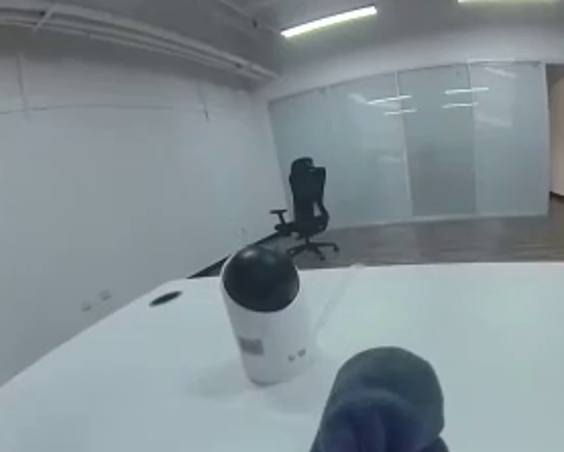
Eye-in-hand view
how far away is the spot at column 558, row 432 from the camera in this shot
4.0 in
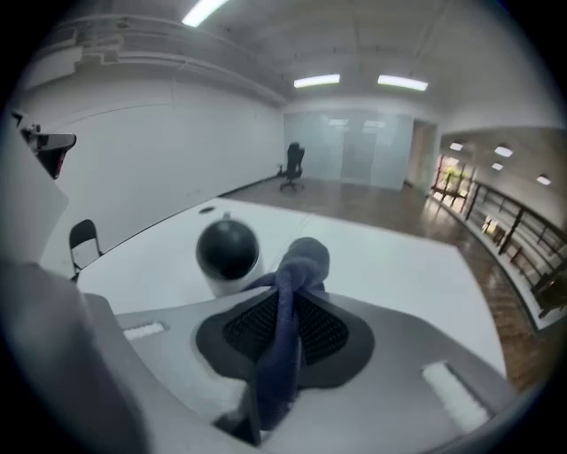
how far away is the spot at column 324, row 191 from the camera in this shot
118.3 in
